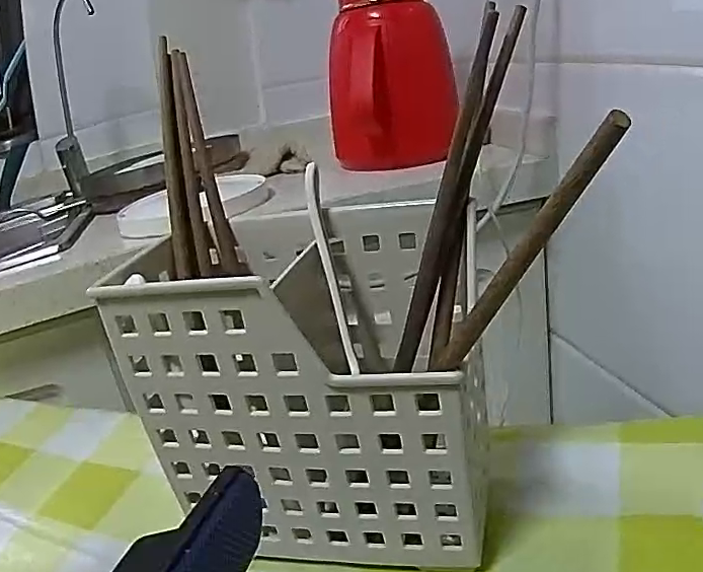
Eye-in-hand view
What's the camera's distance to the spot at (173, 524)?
I'd say 32.0 cm.
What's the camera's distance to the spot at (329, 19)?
I'd say 85.3 cm.
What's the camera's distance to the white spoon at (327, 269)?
I'd say 27.9 cm.
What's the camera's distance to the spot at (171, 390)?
I'd say 24.9 cm.
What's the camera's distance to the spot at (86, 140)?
I'd say 101.7 cm.
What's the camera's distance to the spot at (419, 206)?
I'd say 27.1 cm.
